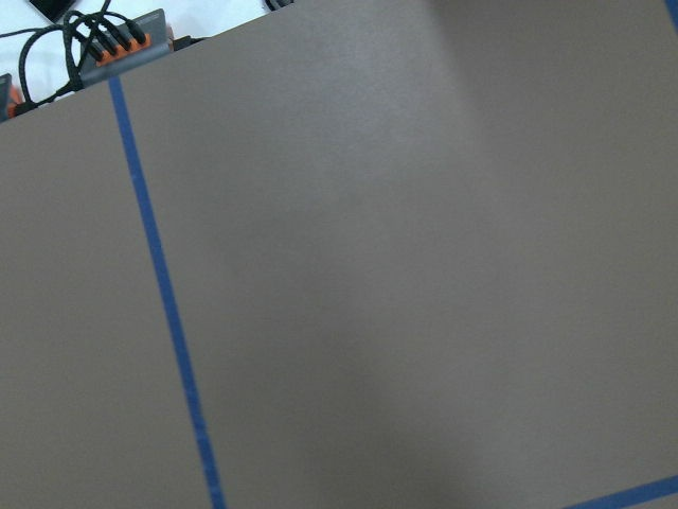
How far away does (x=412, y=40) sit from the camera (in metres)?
0.360

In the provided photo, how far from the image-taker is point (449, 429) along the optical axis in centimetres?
32.7

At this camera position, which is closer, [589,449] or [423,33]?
[589,449]

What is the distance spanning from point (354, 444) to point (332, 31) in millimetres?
299

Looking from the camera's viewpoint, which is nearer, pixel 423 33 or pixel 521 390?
pixel 521 390

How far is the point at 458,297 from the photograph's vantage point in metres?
0.336

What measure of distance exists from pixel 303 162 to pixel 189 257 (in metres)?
0.109

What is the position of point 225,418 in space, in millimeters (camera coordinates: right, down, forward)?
(-81, 117, 345)

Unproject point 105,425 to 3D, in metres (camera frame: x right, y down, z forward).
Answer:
(-0.170, 0.125, 0.355)

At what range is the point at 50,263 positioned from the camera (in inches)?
14.77

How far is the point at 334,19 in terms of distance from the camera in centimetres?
36.9

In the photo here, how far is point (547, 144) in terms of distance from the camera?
1.116ft

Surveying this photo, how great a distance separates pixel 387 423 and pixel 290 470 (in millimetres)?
74

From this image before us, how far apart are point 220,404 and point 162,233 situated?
132 mm

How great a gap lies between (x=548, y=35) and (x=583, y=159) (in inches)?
3.68

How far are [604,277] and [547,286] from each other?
37 mm

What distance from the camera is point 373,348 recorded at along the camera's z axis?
33.9cm

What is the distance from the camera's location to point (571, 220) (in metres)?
0.333

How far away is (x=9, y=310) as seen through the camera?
0.375m

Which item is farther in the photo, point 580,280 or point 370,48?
point 370,48

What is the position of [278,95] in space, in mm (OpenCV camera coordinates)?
(-47, -118, 368)
